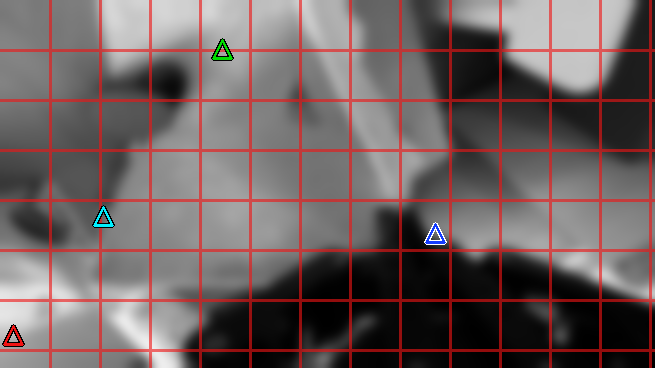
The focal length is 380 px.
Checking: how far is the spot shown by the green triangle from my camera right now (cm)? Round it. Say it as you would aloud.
Thirty-four centimetres.
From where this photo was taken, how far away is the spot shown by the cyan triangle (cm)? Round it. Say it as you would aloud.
Forty-two centimetres.
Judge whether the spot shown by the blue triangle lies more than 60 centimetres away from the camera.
Yep.
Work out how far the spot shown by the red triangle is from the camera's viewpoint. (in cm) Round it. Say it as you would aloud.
Forty-seven centimetres.
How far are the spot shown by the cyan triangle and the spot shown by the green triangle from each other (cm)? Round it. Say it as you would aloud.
Twenty-four centimetres.
